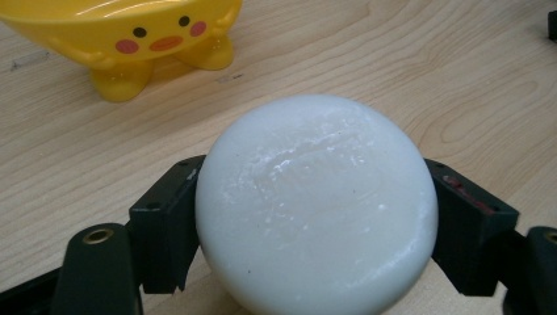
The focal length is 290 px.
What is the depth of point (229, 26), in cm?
16.1
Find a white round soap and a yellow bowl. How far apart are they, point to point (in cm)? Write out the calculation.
White round soap: pixel (315, 200), depth ≈ 7.1 cm
Yellow bowl: pixel (113, 34), depth ≈ 12.8 cm
Difference across the image ≈ 10.7 cm
Depth difference = 12.8 − 7.1 = 5.7 cm
Straight-line distance = √(difference across the image² + depth difference²) = √(10.7² + 5.7²) = 12.1 cm
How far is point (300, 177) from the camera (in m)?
0.073
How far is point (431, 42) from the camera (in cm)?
22.3
